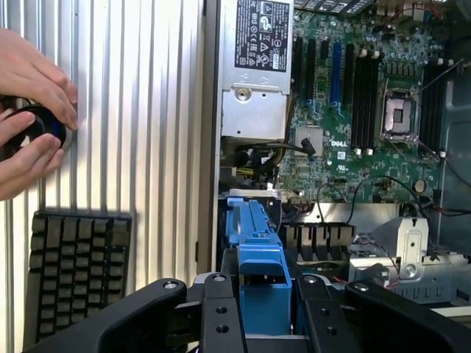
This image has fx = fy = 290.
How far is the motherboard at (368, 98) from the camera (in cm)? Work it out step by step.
Physical span ≈ 26.5 cm
Edge pixels: (360, 182), (376, 15)
Span in pixels = √((376 - 360)² + (182 - 15)²) = 168 px
Depth = focal length · physical span / span in pixels = 290 · 26.5 / 168 = 45.7 cm
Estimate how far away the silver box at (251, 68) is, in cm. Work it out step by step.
Physical span ≈ 6.7 cm
Edge pixels: (222, 67), (291, 70)
Span in pixels = √((291 - 222)² + (70 - 67)²) = 69 px
Depth = focal length · physical span / span in pixels = 290 · 6.7 / 69 = 28.2 cm
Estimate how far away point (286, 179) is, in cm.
44.8
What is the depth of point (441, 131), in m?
0.49
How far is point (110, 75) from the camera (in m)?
0.41
